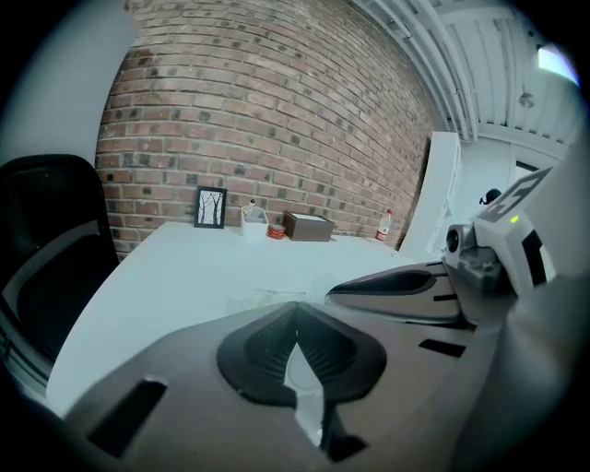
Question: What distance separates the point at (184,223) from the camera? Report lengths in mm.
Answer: 452 mm.

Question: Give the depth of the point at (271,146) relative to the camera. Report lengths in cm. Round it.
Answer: 49 cm.

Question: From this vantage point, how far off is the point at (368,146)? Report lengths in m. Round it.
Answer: 0.66 m.

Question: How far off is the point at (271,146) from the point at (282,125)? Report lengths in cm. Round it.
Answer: 10 cm.

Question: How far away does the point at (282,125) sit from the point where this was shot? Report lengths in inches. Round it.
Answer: 18 in.

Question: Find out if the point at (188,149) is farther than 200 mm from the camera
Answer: Yes.

